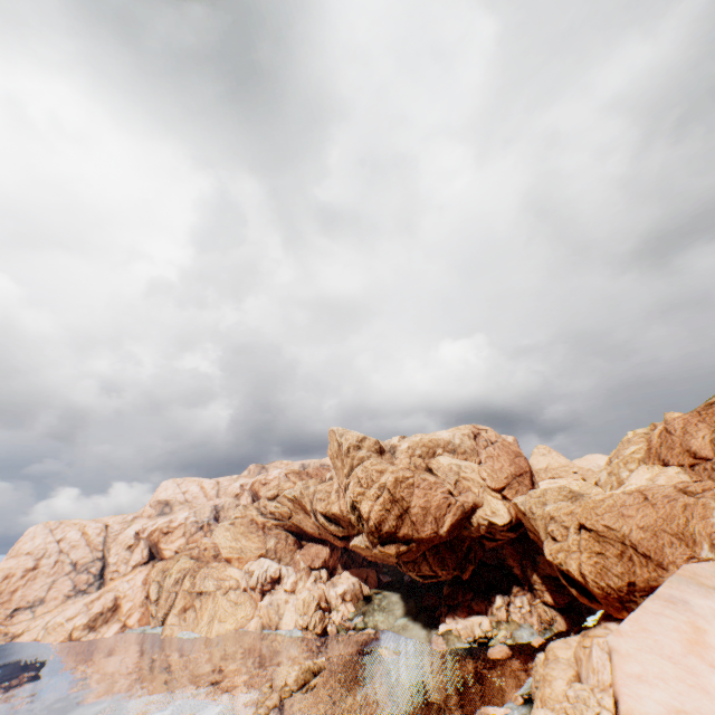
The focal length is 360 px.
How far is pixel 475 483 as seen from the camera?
76.1m

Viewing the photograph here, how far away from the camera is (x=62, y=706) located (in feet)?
193

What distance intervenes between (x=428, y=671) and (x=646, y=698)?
3048 inches

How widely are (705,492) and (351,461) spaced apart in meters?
56.6

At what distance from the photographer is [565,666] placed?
140ft

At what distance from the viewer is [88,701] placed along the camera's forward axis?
59781 millimetres

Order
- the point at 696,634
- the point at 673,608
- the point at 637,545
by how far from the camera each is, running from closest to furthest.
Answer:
the point at 696,634, the point at 673,608, the point at 637,545

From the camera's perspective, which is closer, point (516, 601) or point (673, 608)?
point (673, 608)

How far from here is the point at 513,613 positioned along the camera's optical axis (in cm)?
7512

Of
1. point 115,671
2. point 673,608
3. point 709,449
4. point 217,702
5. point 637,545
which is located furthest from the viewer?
point 115,671

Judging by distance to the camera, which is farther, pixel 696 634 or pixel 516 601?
pixel 516 601

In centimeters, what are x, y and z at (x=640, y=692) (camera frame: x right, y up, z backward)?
(248, -293, -313)

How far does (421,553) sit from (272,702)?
35.6 m

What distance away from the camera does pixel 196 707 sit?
182 feet

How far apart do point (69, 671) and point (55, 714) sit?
18.7m

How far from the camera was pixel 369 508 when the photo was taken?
225 ft

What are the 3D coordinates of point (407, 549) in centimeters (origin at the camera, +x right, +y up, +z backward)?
(945, -3641, -6794)

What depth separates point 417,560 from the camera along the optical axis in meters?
75.4

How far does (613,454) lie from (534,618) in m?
37.8

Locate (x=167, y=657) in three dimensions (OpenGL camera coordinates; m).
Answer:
(-39.76, -62.62, -74.62)

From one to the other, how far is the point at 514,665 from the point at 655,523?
37.9 metres

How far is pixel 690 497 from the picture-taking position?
143ft

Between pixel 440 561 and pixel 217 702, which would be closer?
pixel 217 702
